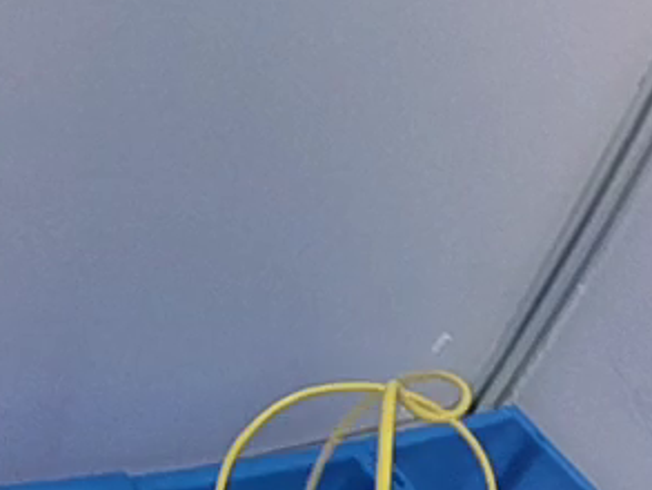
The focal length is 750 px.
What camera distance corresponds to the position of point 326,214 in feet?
1.506

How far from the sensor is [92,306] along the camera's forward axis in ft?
1.313

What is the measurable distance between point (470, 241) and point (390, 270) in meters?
0.078

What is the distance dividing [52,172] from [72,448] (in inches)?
8.09

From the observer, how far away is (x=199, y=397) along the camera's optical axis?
19.61 inches

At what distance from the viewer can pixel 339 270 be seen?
0.497m

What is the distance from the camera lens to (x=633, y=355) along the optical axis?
62.3 centimetres

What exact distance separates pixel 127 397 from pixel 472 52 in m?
0.304

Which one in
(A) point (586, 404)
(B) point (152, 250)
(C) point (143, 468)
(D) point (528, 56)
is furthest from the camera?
(A) point (586, 404)

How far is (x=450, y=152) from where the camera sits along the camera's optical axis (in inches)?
19.25

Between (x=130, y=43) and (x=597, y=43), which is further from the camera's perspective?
(x=597, y=43)

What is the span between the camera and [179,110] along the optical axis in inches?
14.02

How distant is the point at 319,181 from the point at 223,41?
11.9cm

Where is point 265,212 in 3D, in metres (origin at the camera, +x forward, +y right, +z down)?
(0.430, -0.034, -0.018)

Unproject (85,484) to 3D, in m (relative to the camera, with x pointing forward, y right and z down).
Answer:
(0.343, -0.117, 0.118)

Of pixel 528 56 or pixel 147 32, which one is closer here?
pixel 147 32

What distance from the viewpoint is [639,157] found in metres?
0.599

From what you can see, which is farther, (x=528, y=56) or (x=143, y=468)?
(x=143, y=468)

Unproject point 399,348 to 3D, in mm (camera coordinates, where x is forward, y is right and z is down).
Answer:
(598, 58, 83)

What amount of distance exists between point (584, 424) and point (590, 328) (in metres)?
0.091

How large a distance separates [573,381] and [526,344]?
0.058 m

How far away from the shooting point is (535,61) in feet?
1.584

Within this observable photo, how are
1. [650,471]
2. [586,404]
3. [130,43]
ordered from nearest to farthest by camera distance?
[130,43], [650,471], [586,404]
